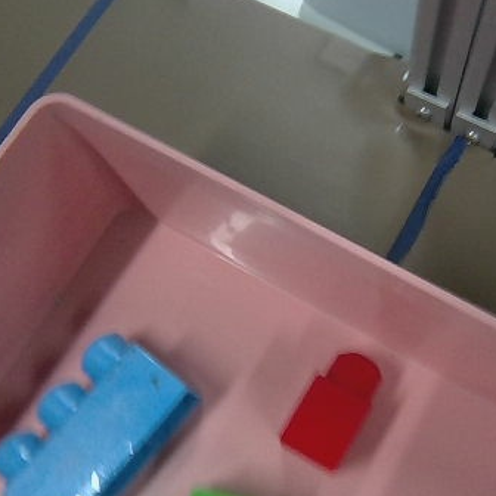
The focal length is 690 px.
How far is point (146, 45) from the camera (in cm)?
42.7
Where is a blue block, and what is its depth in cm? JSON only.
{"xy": [109, 430], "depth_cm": 32.8}
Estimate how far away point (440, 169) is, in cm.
39.0
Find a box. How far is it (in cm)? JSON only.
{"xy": [89, 232], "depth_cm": 37.9}
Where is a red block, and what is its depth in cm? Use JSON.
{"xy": [329, 417], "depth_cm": 32.4}
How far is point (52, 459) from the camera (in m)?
0.325
